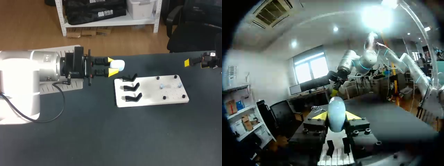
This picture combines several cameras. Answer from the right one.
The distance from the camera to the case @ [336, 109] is 3.7 in.
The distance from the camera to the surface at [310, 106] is 103.7 in.
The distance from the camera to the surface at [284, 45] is 70.3 in.
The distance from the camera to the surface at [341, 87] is 55.8 in.
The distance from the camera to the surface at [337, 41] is 104.5 in.
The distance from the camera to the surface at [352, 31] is 84.4 in.
